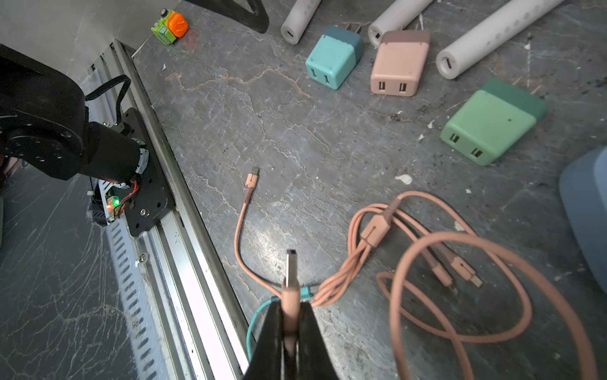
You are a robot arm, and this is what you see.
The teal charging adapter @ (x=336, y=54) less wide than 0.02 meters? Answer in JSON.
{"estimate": false}

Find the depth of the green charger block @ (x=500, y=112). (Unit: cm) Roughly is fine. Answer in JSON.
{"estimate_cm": 15}

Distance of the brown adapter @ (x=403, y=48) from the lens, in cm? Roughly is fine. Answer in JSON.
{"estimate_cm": 18}

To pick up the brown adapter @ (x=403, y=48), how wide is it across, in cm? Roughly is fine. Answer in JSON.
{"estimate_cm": 4}

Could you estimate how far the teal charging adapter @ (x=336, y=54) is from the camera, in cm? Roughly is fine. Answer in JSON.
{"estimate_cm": 21}

